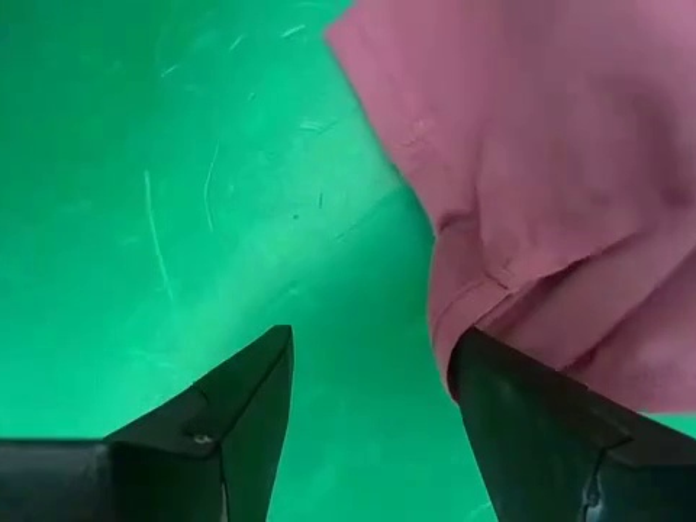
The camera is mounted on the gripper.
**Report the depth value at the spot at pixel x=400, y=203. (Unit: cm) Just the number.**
14.8

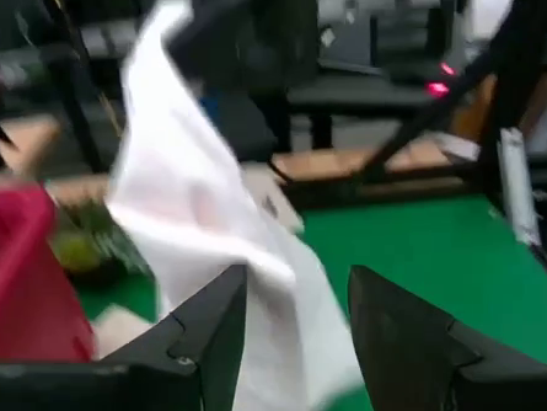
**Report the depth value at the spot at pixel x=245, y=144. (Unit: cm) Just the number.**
52.8

